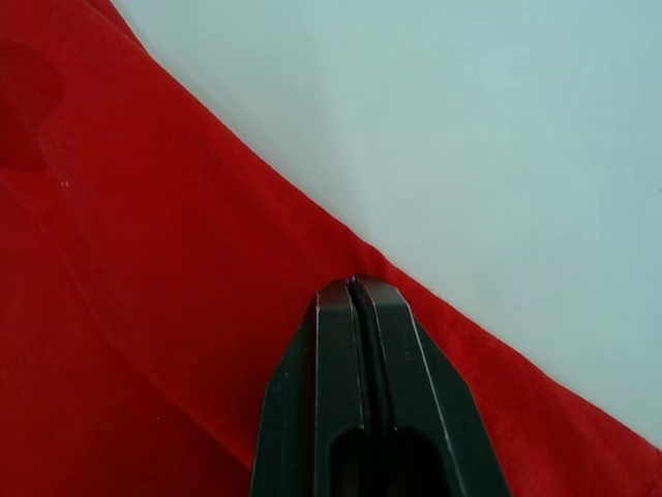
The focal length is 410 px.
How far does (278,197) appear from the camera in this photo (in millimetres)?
103

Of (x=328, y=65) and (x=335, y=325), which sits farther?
(x=328, y=65)

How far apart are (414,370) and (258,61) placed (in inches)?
3.76

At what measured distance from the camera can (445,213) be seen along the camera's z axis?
0.103m

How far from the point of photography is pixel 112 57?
112mm

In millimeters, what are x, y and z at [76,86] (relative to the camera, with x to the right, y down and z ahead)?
(-70, -43, 109)

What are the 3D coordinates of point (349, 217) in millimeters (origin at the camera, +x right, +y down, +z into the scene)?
(5, -7, 106)

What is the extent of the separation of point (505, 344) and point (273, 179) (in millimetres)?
70

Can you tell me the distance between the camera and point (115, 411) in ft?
0.284

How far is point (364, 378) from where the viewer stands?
63 millimetres

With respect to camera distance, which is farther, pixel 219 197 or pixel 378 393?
pixel 219 197

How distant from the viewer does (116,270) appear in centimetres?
9.6

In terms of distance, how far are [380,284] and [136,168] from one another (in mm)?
69

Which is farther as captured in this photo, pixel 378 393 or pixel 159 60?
pixel 159 60

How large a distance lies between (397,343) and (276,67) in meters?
0.086

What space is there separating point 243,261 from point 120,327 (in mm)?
32

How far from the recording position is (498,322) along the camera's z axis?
0.095 meters

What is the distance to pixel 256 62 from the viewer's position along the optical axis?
4.53 inches

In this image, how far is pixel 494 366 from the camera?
0.092 metres

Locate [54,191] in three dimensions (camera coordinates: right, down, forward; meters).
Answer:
(-0.071, -0.014, 0.102)

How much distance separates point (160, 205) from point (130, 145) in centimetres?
1.9
